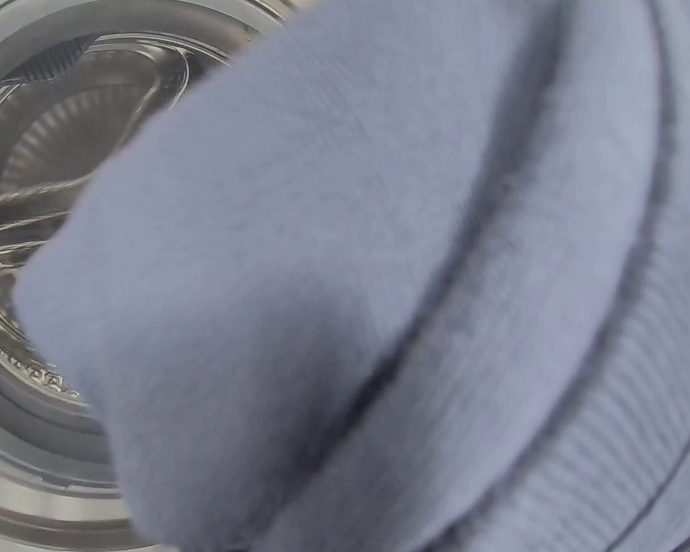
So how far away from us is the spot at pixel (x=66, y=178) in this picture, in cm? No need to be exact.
26 centimetres
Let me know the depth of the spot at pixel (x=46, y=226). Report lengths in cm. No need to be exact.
26 centimetres
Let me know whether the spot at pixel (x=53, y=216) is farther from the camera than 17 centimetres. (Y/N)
Y
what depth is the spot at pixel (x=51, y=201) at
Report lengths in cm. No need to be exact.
25 centimetres
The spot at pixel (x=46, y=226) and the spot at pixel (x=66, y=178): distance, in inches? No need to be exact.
3 inches
